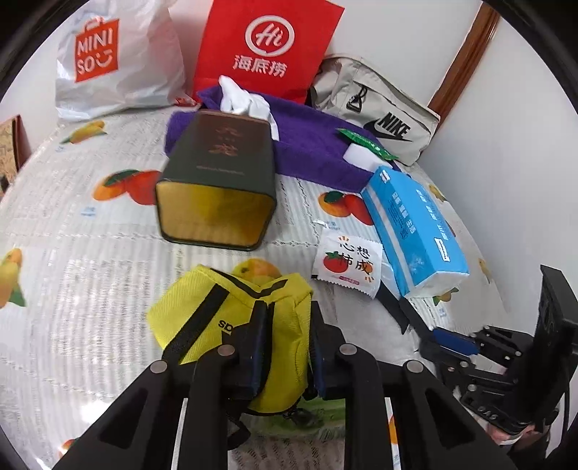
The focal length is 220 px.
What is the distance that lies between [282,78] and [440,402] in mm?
467

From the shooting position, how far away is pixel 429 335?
0.17 meters

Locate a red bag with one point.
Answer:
(267, 43)

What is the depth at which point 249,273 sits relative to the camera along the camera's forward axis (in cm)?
16.7

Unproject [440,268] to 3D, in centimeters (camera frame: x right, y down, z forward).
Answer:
(14.2, 1.6, 16.6)

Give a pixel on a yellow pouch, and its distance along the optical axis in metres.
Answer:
(202, 318), 0.113 metres

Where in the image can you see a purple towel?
(311,145)

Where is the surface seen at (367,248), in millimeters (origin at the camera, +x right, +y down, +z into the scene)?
(81, -2, 208)

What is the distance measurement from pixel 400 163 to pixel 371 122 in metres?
0.15

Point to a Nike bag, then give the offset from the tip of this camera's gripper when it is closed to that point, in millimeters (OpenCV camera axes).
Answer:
(379, 112), offset (199, -326, 240)

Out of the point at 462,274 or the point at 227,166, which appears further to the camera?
the point at 462,274

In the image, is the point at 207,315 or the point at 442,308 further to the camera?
the point at 442,308

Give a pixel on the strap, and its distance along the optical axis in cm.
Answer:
(394,304), 19.1 cm

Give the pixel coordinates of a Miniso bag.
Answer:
(108, 62)

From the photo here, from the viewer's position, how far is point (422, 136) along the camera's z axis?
1.400 feet

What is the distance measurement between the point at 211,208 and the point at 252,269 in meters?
0.06

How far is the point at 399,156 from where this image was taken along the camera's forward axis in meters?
0.46

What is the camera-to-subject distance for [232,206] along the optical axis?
0.14 m

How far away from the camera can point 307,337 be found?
99 mm

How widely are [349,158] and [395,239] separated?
0.15m

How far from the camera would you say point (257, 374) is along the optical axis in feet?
0.22

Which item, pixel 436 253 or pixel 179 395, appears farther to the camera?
pixel 436 253

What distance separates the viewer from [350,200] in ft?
0.89
